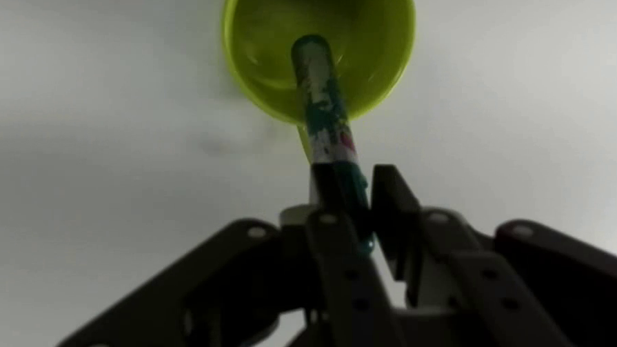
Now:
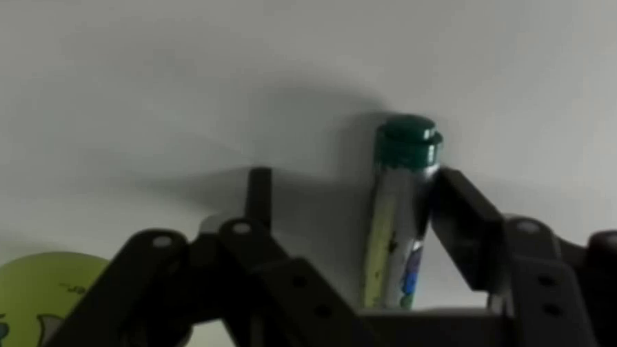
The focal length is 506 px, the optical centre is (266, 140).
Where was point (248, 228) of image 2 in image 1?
on the gripper
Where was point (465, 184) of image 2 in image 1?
on the gripper
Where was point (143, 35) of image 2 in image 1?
out of view
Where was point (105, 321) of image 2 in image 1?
on the gripper
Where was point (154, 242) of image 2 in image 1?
on the gripper
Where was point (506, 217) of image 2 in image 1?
on the gripper
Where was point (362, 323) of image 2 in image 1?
on the gripper
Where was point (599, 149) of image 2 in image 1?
out of view
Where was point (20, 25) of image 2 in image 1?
out of view
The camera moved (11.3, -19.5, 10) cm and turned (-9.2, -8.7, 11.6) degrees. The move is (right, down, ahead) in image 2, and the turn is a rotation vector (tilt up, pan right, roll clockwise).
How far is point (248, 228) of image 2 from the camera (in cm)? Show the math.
Match in image 1: it moves with the camera, so can't triangulate
Estimated depth ≈ 12.3 cm
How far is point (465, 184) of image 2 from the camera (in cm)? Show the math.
Match in image 1: it moves with the camera, so can't triangulate
Estimated depth ≈ 15.1 cm
